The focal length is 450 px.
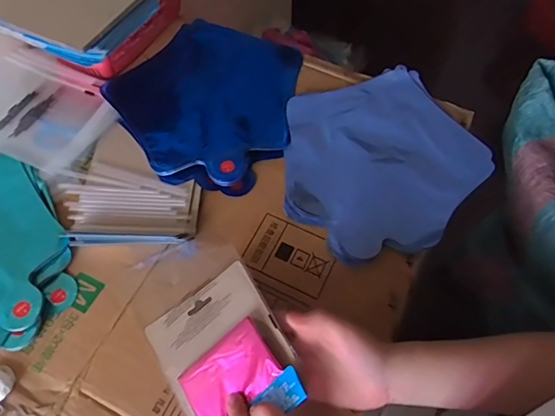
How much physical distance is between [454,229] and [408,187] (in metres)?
0.32

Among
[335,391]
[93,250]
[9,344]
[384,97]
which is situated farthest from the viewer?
[384,97]

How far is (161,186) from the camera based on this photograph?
0.51 meters

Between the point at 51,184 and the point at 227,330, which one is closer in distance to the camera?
the point at 227,330

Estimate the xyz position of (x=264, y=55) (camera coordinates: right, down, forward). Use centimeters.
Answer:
(-1.8, -21.5, 63.6)

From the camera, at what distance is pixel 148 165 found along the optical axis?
0.53 m

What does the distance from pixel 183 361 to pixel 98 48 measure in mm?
348

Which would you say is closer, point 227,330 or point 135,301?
point 227,330

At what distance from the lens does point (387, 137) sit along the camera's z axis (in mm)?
561

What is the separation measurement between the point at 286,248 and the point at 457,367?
203mm

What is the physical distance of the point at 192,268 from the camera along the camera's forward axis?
0.47 meters

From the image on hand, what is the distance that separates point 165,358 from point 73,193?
0.22 metres

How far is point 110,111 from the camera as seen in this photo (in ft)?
1.86

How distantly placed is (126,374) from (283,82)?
396 mm

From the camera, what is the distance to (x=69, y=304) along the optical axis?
45.8 centimetres

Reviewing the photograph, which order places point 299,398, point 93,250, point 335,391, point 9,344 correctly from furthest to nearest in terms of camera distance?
point 93,250 → point 9,344 → point 335,391 → point 299,398

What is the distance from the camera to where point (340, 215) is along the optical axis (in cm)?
49.3

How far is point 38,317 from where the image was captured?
0.44 meters

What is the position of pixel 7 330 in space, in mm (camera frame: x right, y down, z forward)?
(-258, 118, 437)

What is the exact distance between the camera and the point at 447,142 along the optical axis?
0.56 meters

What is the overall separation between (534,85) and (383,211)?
0.29 metres

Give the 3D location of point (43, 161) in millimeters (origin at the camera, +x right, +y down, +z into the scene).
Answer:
(-274, -55, 536)

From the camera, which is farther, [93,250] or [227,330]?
[93,250]
